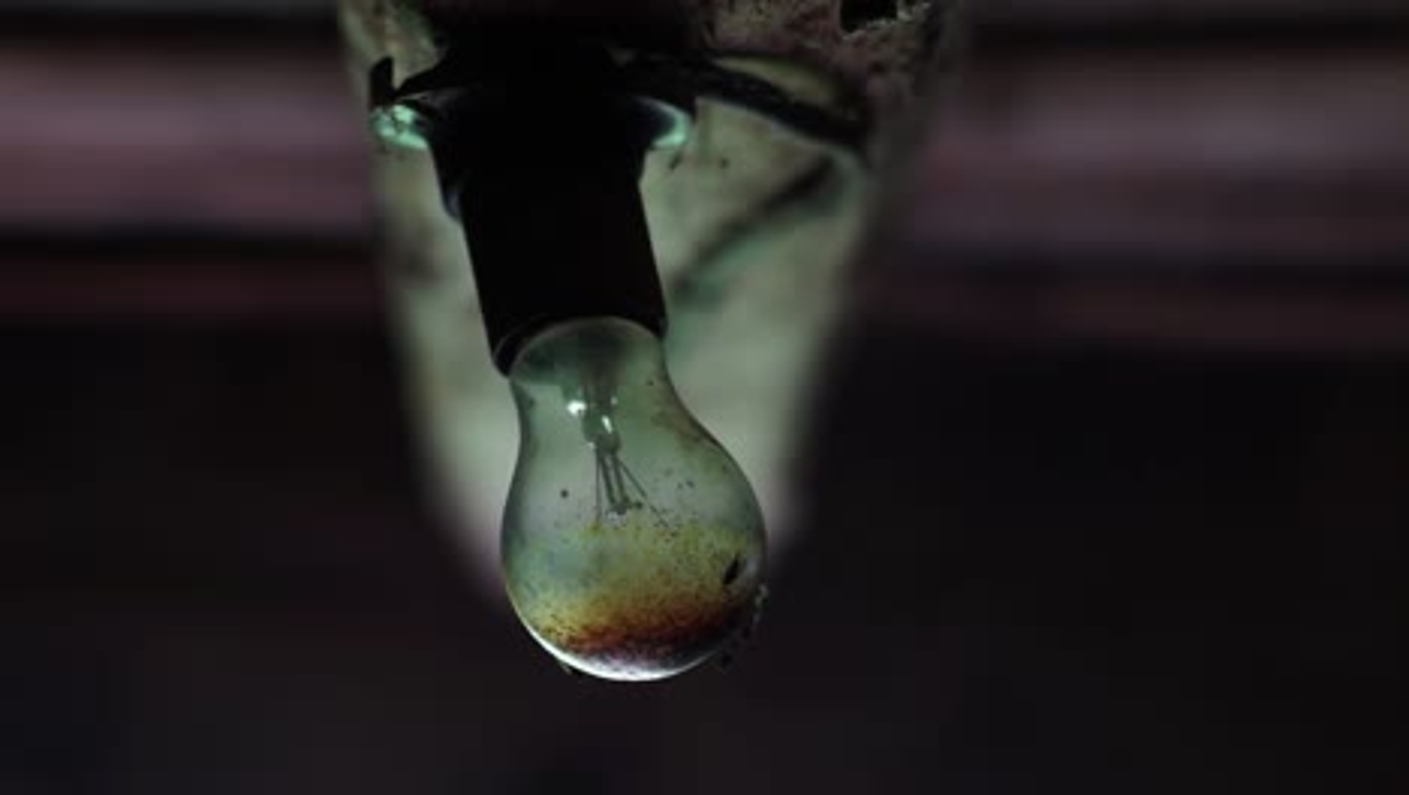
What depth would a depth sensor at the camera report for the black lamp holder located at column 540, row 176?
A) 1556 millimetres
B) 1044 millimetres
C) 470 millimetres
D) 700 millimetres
D

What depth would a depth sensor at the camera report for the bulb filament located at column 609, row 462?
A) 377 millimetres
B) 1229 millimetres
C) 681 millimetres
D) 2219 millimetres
C

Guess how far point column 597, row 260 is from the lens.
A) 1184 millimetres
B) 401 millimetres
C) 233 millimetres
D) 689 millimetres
D

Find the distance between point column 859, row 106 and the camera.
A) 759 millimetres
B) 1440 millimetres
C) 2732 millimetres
A

